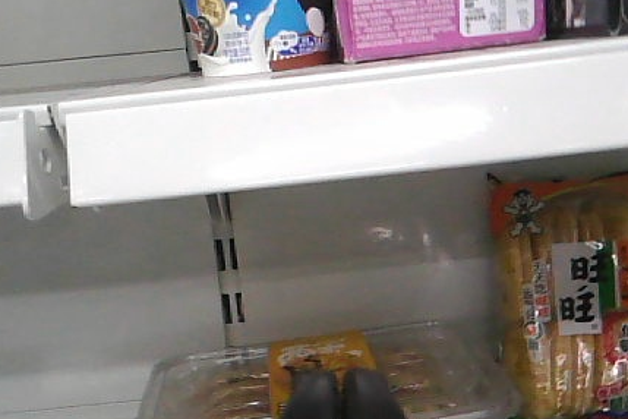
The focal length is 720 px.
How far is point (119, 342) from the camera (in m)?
0.643
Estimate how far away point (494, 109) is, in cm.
21.9
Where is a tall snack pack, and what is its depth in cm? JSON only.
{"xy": [580, 339], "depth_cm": 56.1}
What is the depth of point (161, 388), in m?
0.516
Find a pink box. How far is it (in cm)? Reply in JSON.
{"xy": [397, 12], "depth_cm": 30.3}
